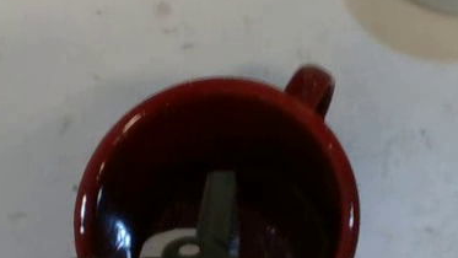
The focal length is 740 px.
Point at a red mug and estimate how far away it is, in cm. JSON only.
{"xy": [256, 130], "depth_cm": 30.3}
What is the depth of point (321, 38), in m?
0.378
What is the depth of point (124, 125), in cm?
27.1
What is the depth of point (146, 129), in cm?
27.8
